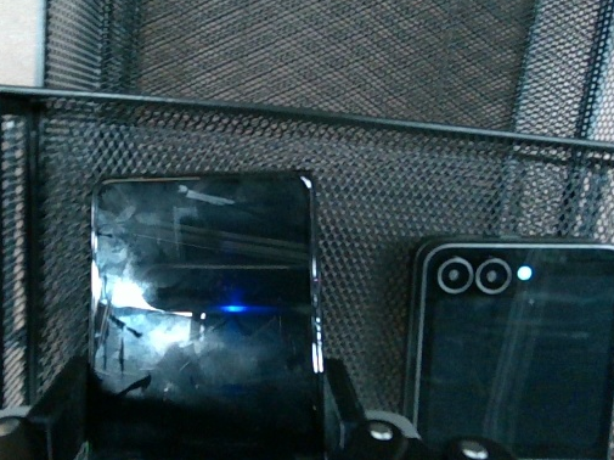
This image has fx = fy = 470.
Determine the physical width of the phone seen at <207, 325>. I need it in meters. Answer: It's about 0.069 metres across.
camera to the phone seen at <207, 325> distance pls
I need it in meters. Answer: About 0.141 metres from the camera.
